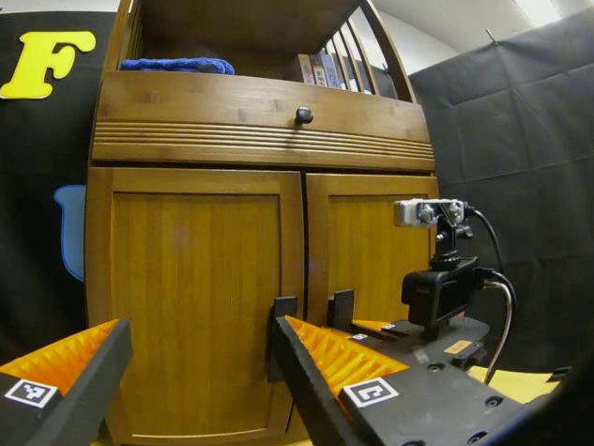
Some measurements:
In this image, the depth of the shoe cabinet at (258, 120) is roughly 37.6 cm.
When the point at (30, 247) and the point at (224, 161) are compared by camera distance, the farther is the point at (30, 247).
Of the point at (341, 146) and the point at (148, 120), the one nearer the lens is the point at (148, 120).
From the viewpoint of this photo, the point at (146, 194) is 31.7 cm away.
